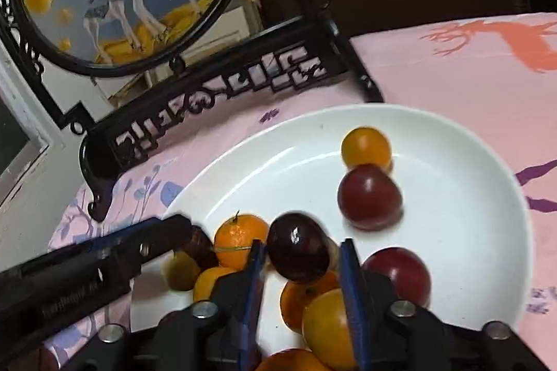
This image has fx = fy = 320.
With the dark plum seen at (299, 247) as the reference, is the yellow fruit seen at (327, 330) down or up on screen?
down

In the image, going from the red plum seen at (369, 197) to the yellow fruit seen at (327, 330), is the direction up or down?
down

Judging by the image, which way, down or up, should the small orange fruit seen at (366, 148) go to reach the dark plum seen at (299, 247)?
down

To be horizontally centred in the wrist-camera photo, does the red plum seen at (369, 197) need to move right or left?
left

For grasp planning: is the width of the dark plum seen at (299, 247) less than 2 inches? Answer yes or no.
yes

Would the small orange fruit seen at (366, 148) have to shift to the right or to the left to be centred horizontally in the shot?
left

